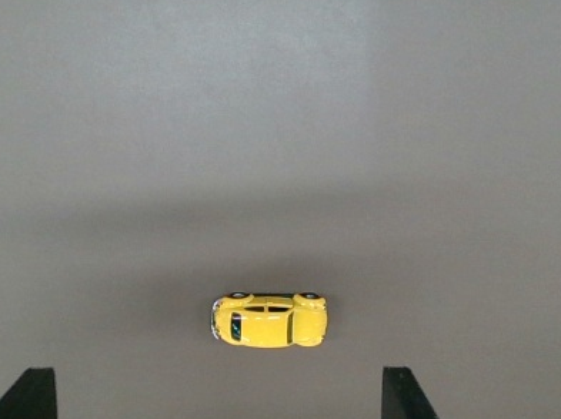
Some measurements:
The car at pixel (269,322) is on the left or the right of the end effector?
right

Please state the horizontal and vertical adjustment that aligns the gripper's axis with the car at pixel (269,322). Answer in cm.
2.2 right, then 10.4 down

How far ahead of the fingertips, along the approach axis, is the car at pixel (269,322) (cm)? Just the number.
32.6

